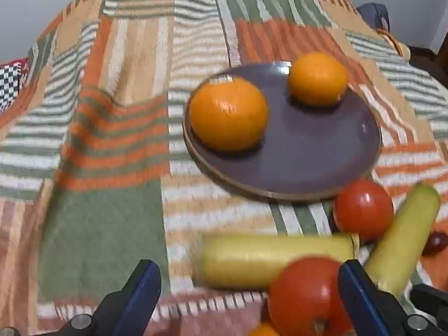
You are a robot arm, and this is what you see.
For a grab at the centre of this view, which way should the robot correct to get the dark purple plate near (310, 153), left or right? Return JSON. Answer: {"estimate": "right"}
To shift the view from the red tomato near (305, 308) toward the orange near (227, 113), should the camera pan right or left? Return JSON. Answer: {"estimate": "left"}
In image pixels, stepping by dx = x of the red tomato near (305, 308) minus x of the orange near (227, 113) moves you which way, right or left? Return JSON. Answer: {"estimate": "right"}
